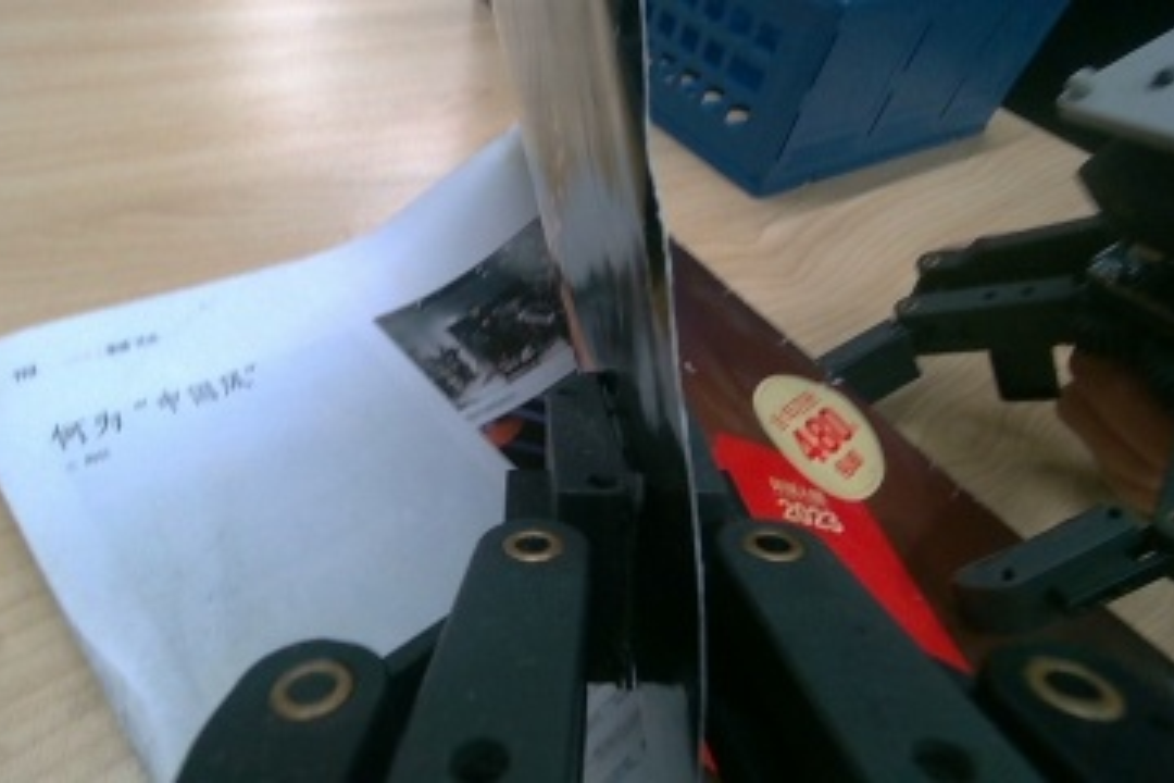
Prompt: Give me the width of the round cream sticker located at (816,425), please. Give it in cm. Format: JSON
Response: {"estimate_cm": 4.5}

